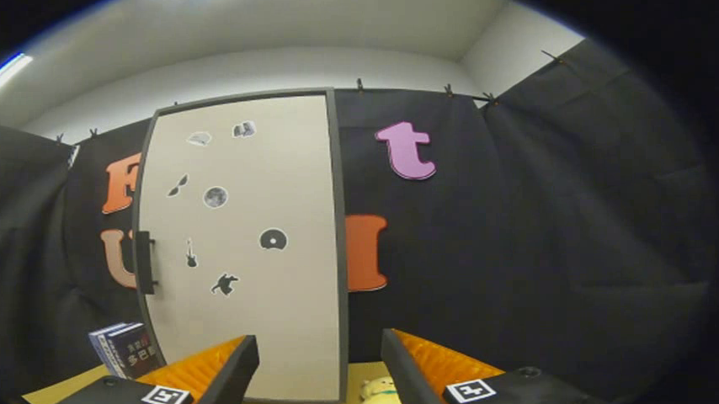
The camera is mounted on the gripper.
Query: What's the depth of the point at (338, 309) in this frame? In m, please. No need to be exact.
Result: 0.38 m.
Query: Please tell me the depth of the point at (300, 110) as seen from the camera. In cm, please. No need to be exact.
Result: 44 cm.
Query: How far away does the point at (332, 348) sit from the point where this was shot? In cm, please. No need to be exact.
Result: 37 cm.
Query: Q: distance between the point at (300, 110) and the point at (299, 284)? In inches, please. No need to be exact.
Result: 13 in.
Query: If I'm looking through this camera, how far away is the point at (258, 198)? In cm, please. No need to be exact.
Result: 41 cm.
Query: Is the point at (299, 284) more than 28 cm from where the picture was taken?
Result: Yes.
